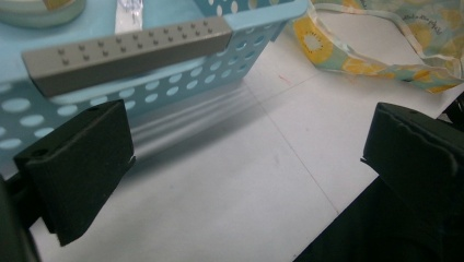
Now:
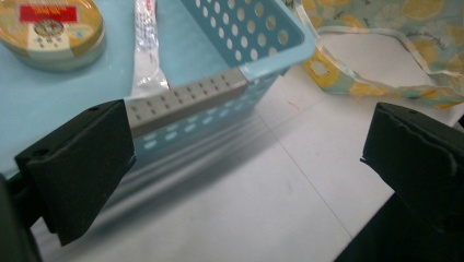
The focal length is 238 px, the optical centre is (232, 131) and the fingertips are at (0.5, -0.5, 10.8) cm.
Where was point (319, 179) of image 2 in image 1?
[307, 154]
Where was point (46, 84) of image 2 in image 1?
[19, 40]
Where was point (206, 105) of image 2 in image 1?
[186, 53]
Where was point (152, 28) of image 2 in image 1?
out of view
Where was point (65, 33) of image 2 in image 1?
out of view
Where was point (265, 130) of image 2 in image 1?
[254, 102]
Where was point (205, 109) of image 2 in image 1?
[186, 62]
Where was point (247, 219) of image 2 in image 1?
[231, 190]
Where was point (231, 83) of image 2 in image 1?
[214, 31]
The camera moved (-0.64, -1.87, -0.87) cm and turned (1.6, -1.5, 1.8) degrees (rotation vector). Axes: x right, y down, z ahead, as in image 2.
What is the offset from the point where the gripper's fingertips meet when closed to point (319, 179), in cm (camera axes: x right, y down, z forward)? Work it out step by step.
In image 1: (307, 154)
Lens distortion: small
Without the rotation = (307, 154) rotated by (-1.6, 1.5, -1.8) degrees = (315, 158)
Disparity in y = 158 - 179 = -21 px
Pixels from centre = 158 - 131 = 27 px
Depth = (focal length · move down - pixels from centre · move ahead) / disparity = (238 · (-1.87) - 27 · (-0.87)) / (-21) = (-445.06 - (-23.49)) / (-21) = -421.57 / (-21) = 20.1 cm
Right of the camera = (x - centre x) · depth / focal length = (319 - 232) · 20.1 / 238 = 7.3 cm
Down from the camera = (y - centre y) · depth / focal length = (179 - 131) · 20.1 / 238 = 4.1 cm
From the fingertips = (right, down, depth) - fingertips = (7.3, 4.1, 20.1) - (0.5, -0.5, 10.8) = (6.8, 4.6, 9.3) cm
Between the fingers? no
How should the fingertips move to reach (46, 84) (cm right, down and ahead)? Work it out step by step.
In image 1: (19, 40)
Lens distortion: small
Without the rotation = (19, 40) rotated by (-1.6, 1.5, -1.8) degrees = (29, 56)
Disparity in y = 56 - 84 = -28 px
Pixels from centre = 56 - 131 = -75 px
Depth = (focal length · move down - pixels from centre · move ahead) / disparity = (238 · (-1.87) - (-75) · (-0.87)) / (-28) = (-445.06 - 65.25) / (-28) = -510.31 / (-28) = 18.2 cm
Right of the camera = (x - centre x) · depth / focal length = (46 - 232) · 18.2 / 238 = -14.2 cm
Down from the camera = (y - centre y) · depth / focal length = (84 - 131) · 18.2 / 238 = -3.6 cm
From the fingertips = (right, down, depth) - fingertips = (-14.2, -3.6, 18.2) - (0.5, -0.5, 10.8) = (-14.7, -3.1, 7.4) cm
Between the fingers? no
